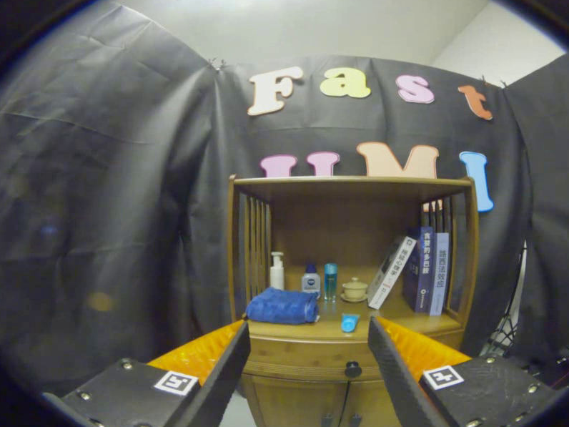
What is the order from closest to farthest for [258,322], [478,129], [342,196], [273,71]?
[258,322] < [342,196] < [478,129] < [273,71]

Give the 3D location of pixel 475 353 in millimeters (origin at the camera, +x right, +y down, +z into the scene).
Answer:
(881, 737, 614)

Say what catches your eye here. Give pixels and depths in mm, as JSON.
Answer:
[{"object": "folded blue towel", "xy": [282, 306], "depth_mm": 529}]

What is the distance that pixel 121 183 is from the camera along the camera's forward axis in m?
0.590

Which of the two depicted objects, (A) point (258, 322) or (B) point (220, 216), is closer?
(A) point (258, 322)

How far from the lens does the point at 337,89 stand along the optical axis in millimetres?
943

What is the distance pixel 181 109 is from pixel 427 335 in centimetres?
120.2

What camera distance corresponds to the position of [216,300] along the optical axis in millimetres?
853

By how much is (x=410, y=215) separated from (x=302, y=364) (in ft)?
2.140

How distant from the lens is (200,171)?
3.040 feet

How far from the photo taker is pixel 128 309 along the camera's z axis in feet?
1.743

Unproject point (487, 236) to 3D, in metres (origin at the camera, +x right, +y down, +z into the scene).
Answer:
(0.838, 0.086, 0.697)

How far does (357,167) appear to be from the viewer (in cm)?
88.0

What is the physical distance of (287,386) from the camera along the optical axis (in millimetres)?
408

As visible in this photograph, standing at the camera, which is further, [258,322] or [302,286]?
[302,286]

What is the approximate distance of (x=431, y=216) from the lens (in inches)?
24.93

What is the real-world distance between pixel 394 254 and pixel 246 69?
1275 millimetres

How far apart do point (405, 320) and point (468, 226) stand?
0.312 meters
